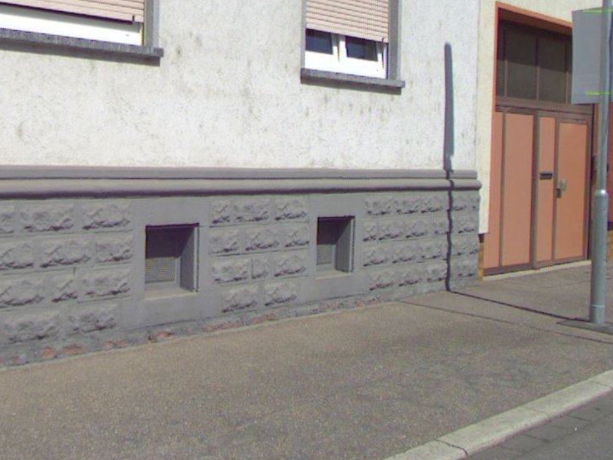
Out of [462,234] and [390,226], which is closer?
[390,226]

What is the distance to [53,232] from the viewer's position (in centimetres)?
540

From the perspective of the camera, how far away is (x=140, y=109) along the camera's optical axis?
239 inches

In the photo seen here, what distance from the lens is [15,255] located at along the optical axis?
16.9ft

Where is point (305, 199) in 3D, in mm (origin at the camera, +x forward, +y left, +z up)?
(7519, 28, 261)

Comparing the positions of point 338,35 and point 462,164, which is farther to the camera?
point 462,164

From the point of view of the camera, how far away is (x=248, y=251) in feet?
22.9

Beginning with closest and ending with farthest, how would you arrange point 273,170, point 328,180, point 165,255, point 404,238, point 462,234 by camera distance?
point 165,255, point 273,170, point 328,180, point 404,238, point 462,234

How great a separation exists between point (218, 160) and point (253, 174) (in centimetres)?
37

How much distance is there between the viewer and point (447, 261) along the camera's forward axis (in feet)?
31.0

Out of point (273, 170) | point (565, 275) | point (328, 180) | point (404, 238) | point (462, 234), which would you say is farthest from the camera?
point (565, 275)

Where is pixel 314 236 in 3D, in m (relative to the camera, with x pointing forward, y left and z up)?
(7.57, -0.05, -0.06)

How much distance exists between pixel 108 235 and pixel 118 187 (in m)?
0.34

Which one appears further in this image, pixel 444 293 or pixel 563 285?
pixel 563 285

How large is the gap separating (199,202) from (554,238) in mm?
7140

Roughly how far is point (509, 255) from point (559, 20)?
9.89 ft

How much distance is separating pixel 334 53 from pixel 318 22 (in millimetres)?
426

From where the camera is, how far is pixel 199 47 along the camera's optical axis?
650 centimetres

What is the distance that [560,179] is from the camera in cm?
1242

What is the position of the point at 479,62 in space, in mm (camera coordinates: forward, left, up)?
(9914, -1861, 1824)

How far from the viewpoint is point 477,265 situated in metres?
9.93

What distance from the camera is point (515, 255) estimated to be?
11.6 m

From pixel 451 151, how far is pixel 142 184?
15.0ft
